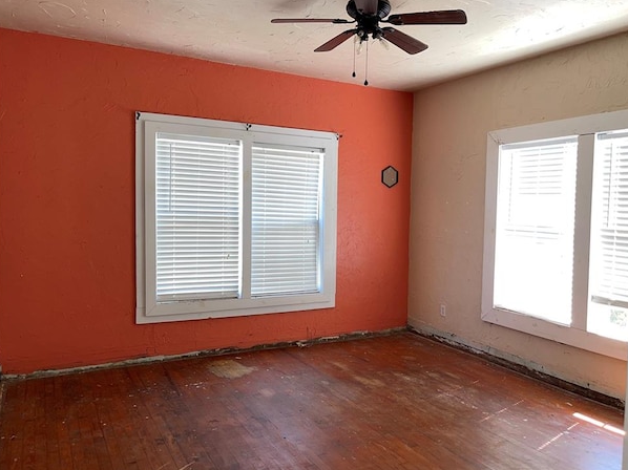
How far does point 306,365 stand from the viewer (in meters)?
3.96

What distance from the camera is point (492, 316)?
13.5 ft

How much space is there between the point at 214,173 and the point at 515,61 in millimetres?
2769

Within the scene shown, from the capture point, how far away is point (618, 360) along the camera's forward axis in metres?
3.23

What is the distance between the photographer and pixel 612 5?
2737 millimetres

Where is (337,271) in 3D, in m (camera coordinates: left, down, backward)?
(-0.25, 0.38, -4.72)

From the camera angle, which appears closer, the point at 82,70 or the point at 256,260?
the point at 82,70

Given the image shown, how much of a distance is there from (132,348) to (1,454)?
1.41m

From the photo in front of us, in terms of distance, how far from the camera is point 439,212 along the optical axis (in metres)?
4.74

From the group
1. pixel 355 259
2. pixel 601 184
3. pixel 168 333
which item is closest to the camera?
pixel 601 184

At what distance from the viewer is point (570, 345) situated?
351 cm

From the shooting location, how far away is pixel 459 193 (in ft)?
14.7

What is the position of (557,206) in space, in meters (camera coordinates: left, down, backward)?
(-1.93, -0.23, -3.60)

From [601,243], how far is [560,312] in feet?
2.07

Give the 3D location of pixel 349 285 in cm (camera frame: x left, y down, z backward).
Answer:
(-37, 54, -480)

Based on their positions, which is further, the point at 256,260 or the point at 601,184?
the point at 256,260

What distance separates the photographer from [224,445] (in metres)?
2.60

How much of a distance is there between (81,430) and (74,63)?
2.66 meters

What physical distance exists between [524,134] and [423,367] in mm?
2165

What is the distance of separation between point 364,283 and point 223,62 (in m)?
2.62

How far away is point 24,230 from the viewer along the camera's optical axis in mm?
3390

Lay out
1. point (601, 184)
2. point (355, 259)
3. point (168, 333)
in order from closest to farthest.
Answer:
point (601, 184), point (168, 333), point (355, 259)
